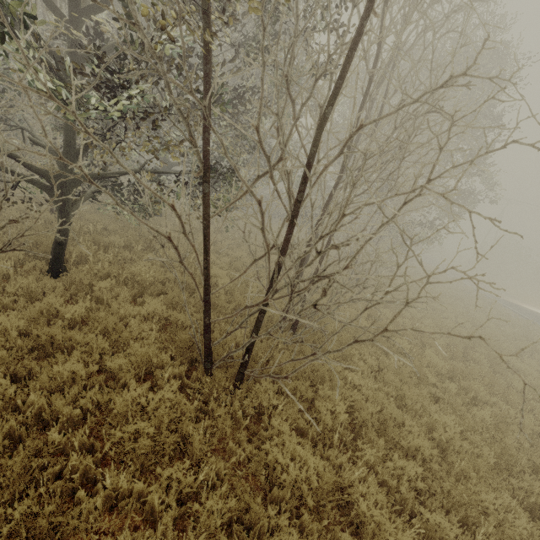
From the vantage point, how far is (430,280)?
2183cm

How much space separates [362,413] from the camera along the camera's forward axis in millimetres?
5129

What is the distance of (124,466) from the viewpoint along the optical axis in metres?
3.45

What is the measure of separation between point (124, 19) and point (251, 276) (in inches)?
316

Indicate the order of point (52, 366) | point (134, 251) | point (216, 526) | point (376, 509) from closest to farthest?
point (216, 526) < point (376, 509) < point (52, 366) < point (134, 251)

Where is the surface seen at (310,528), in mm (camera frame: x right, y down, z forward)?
(506, 3266, 3410)

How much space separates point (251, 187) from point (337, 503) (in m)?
4.54

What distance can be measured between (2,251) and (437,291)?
70.5 feet

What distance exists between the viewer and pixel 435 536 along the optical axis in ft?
12.3

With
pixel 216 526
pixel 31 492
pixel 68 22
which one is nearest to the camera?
pixel 31 492

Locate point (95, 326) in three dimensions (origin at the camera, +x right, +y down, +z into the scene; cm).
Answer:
(-339, 109, 526)

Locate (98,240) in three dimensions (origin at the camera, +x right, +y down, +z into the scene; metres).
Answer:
(-5.72, -1.00, 9.00)

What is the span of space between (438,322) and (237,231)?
11843 mm

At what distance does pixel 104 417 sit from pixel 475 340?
43.3 ft

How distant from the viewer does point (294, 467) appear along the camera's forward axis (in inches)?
148

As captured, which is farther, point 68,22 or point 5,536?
point 68,22

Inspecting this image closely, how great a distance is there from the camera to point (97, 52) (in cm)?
366

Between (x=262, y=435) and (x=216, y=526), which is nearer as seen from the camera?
(x=216, y=526)

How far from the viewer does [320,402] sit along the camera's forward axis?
5000 mm

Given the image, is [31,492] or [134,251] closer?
[31,492]

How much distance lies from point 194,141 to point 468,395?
8.44m

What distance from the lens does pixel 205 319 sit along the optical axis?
14.5 ft
